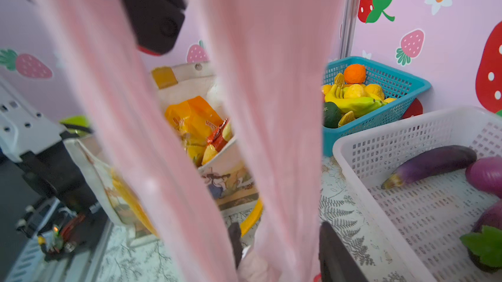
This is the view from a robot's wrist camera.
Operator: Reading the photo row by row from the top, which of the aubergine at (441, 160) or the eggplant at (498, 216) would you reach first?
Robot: The aubergine
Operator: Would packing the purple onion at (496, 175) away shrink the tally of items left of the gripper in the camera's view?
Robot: No
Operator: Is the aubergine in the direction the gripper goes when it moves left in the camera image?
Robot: No
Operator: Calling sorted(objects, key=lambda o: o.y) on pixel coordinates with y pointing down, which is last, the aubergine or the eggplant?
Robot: The eggplant
